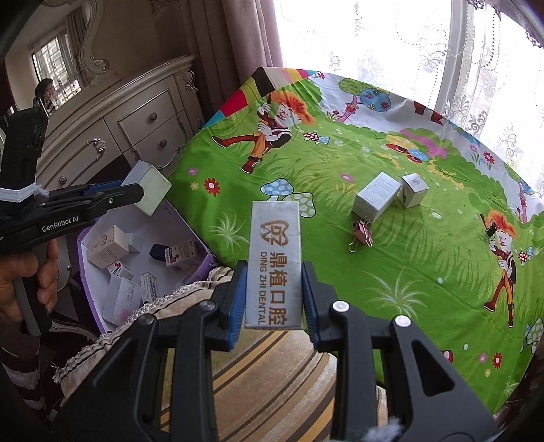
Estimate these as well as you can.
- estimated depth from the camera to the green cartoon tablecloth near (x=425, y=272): 237 millimetres
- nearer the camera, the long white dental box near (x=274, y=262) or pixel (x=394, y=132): the long white dental box near (x=274, y=262)
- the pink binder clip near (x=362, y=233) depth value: 262 millimetres
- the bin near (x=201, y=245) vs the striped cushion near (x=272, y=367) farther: the bin
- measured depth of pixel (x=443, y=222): 283 millimetres
